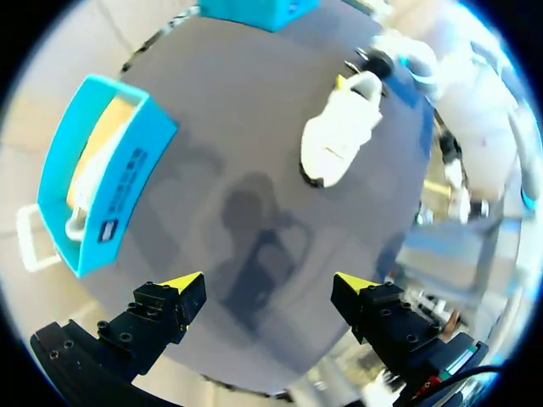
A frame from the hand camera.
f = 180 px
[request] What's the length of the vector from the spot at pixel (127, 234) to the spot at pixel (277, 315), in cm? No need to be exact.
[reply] 40 centimetres
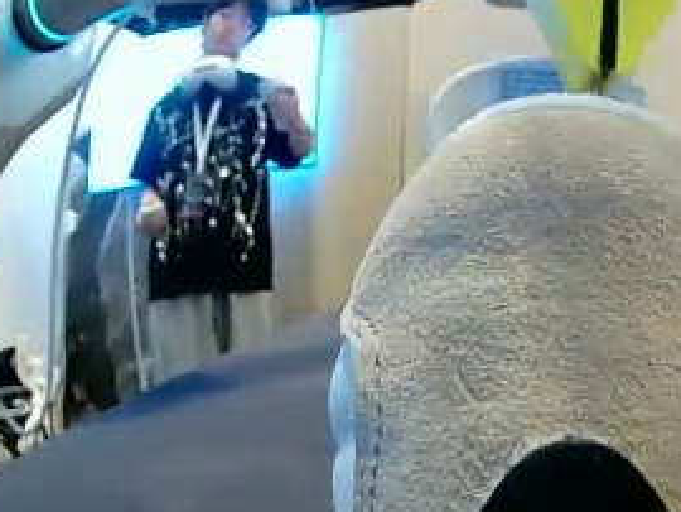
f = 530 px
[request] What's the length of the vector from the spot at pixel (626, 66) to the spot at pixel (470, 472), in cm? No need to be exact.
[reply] 10 centimetres
